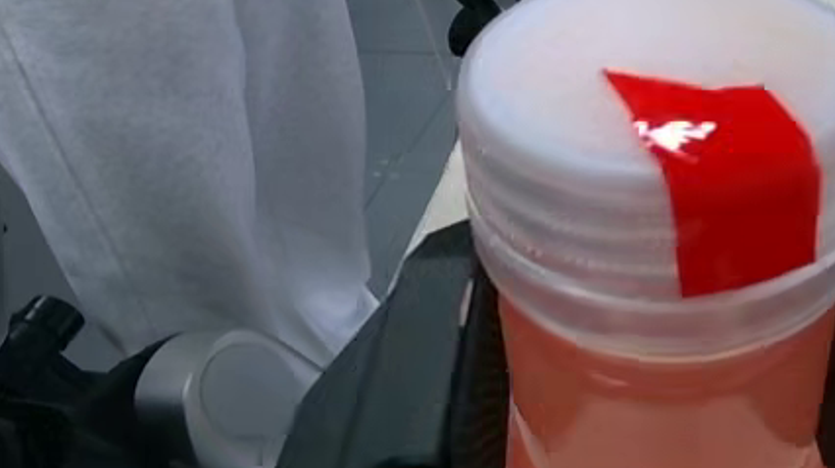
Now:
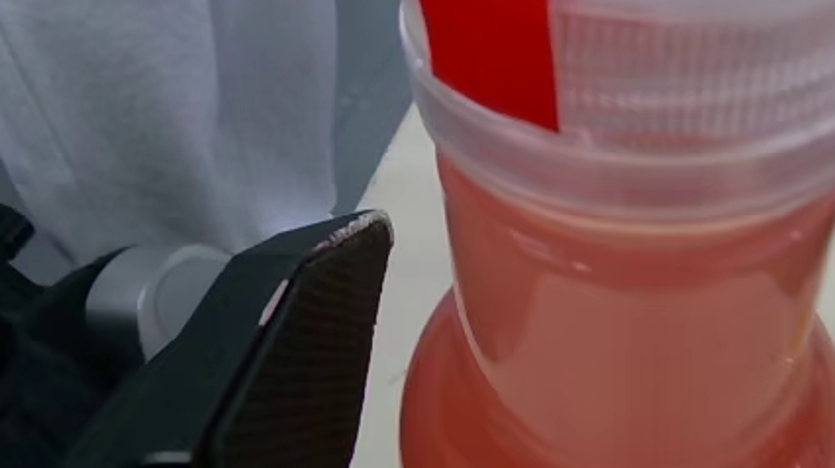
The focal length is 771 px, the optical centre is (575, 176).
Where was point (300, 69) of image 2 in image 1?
[331, 149]
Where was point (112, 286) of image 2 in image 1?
[159, 377]
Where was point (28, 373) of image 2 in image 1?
[82, 463]
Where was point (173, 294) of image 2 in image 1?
[217, 379]
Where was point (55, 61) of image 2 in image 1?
[102, 158]
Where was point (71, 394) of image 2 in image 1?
out of view
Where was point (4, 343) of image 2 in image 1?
[60, 435]
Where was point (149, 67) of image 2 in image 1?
[189, 158]
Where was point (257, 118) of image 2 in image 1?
[292, 199]
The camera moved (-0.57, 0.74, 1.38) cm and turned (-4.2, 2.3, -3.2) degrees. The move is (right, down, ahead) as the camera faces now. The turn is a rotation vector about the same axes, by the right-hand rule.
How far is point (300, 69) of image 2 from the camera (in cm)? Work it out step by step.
Same point in image 1: (331, 149)
Lens distortion: small
Without the rotation = (331, 149) rotated by (4.2, -2.3, 3.2) degrees = (298, 77)
Parallax in y = 77 - 69 = 8 px, too small to triangulate
Depth: about 81.3 cm
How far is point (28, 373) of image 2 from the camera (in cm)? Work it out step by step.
Same point in image 1: (82, 463)
Lens distortion: too large to triangulate
Depth: about 36.3 cm
